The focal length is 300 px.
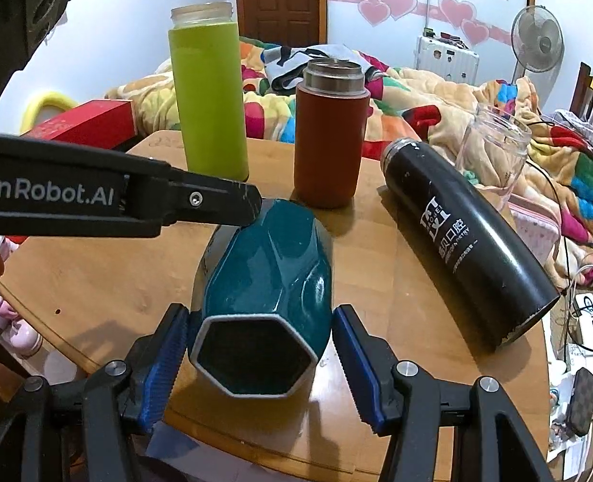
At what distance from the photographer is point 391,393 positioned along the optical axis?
0.234 ft

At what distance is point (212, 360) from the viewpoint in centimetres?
9.9

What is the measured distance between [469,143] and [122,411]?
0.311 m

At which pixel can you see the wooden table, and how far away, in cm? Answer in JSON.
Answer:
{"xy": [131, 274], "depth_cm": 20.7}

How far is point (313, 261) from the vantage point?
119 mm

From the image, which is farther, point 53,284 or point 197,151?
point 197,151

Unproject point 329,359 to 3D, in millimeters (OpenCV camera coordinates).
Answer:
(22, 72, 171)

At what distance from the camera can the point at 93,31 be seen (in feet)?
3.194

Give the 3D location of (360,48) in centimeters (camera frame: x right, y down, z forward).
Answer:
(51.0, -138.3, 178.8)

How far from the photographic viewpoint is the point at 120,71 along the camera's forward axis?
1288mm

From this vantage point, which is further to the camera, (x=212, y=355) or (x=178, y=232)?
(x=178, y=232)

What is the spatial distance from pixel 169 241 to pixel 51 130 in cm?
47.6

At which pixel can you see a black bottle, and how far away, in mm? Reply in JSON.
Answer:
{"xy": [468, 238], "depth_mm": 187}

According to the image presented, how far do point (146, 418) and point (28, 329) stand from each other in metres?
0.459

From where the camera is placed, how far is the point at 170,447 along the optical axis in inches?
9.87

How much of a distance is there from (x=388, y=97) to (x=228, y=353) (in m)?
0.776

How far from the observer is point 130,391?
63mm

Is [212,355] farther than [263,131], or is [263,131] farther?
[263,131]

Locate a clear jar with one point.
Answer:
[492, 154]

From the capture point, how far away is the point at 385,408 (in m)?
0.067
